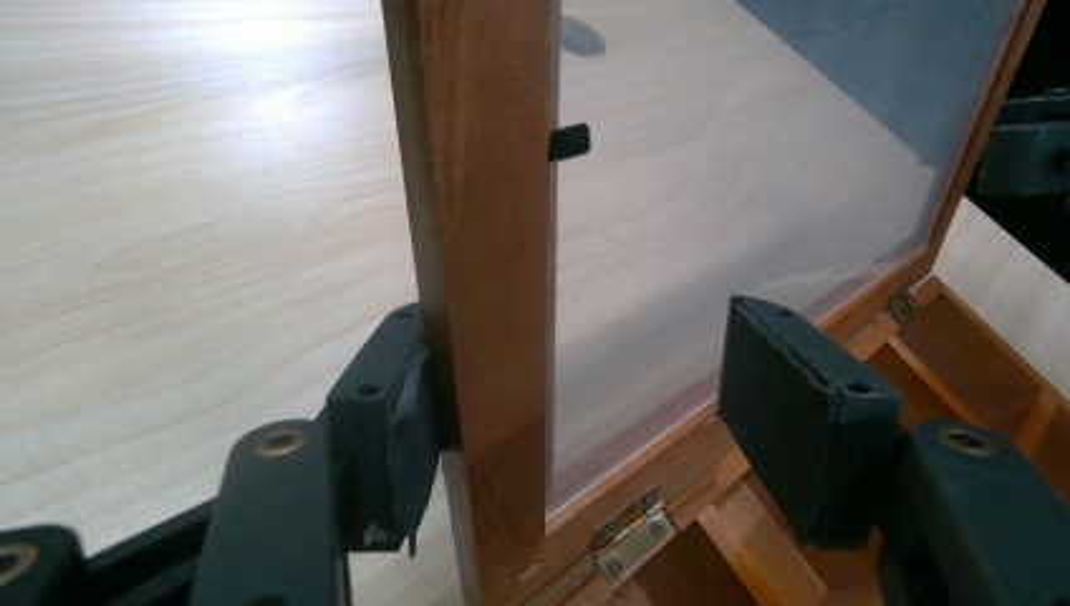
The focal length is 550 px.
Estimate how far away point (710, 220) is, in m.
0.11
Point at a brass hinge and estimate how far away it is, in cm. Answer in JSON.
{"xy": [629, 539], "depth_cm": 12.2}
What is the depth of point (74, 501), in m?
0.14
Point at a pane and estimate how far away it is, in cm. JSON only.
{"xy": [740, 195], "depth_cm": 11.2}
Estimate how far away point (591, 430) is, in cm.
10.4
